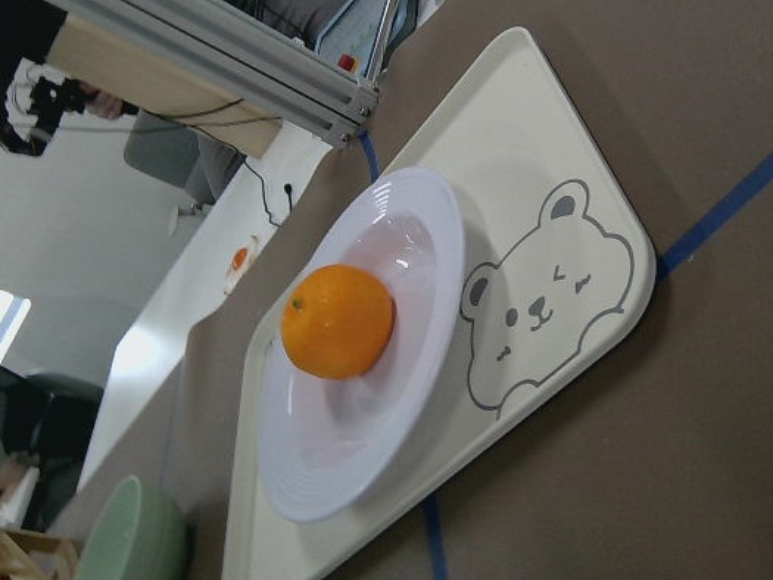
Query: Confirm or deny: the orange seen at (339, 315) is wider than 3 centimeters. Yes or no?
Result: yes
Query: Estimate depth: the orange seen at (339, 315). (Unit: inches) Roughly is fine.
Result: 17
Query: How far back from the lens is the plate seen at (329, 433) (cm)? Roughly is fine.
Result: 46
